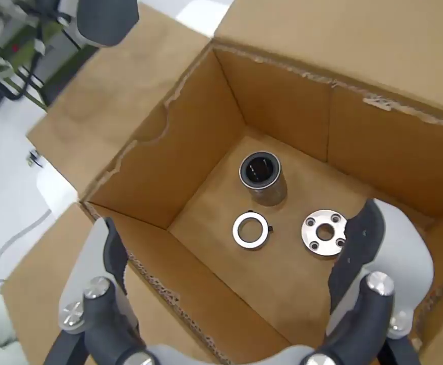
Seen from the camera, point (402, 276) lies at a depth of 0.066 meters.
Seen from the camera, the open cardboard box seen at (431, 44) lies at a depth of 0.170 meters.
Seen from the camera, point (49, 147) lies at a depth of 0.291 meters.
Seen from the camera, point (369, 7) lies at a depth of 0.200 meters.
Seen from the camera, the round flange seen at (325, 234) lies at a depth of 0.285 meters.
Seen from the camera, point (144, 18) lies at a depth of 0.311 meters.
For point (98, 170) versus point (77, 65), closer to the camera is point (98, 170).
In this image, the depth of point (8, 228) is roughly 1.450 meters.
